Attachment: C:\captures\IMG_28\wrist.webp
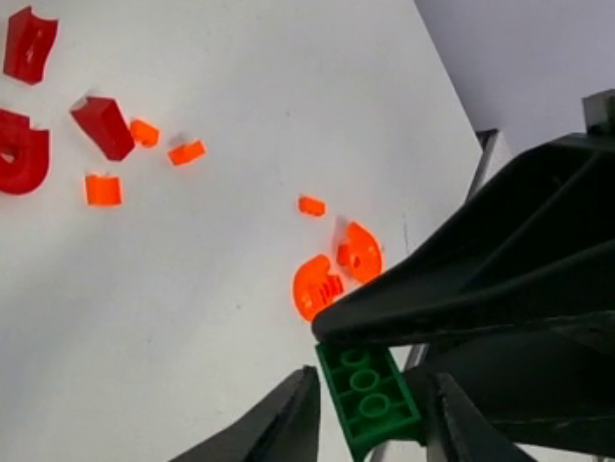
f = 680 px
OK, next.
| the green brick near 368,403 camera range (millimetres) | 142 |
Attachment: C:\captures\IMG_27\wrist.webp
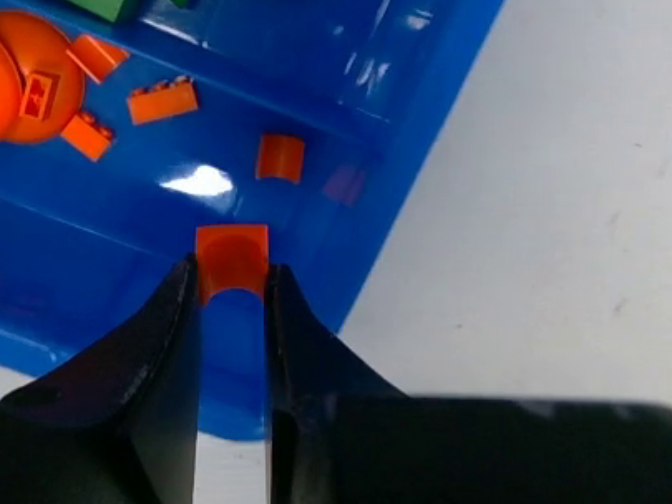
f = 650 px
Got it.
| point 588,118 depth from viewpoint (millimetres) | 255 |
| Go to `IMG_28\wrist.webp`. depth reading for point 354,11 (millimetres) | 654 |
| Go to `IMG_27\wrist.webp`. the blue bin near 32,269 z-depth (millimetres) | 202 |
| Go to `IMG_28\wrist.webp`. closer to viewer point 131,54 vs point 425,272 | point 425,272 |
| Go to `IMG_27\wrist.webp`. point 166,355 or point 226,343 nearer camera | point 166,355 |
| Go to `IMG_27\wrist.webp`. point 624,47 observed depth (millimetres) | 246 |
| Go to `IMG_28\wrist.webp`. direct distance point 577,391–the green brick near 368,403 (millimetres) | 47 |
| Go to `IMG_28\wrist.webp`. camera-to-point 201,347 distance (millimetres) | 445 |
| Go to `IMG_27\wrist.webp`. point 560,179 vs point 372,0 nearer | point 372,0 |
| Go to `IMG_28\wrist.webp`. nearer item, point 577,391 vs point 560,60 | point 577,391 |
